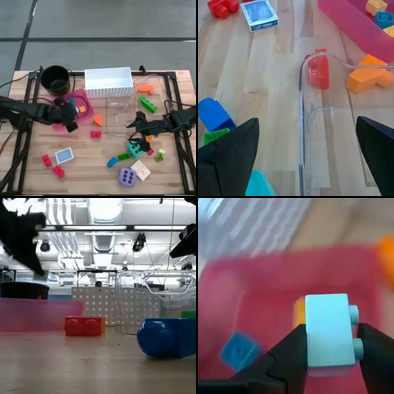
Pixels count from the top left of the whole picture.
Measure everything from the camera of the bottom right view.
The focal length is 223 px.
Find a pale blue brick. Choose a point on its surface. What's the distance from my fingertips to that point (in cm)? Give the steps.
Where the fingertips would meet: pixel (334, 332), depth ≈ 11.0 cm
Pale blue brick: pixel (329, 332), depth ≈ 9.1 cm
Ahead = object depth - fingertip depth = 9.1 - 11.0 = -1.9 cm
Right of the fingertips ≈ -0.3 cm
Down from the fingertips ≈ -0.3 cm
Distance = √(ahead² + right² + down²) = √((-1.9)² + (-0.3)² + (-0.3)²) = 1.9 cm
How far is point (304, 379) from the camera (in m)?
0.089
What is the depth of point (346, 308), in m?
0.097
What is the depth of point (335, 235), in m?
0.294
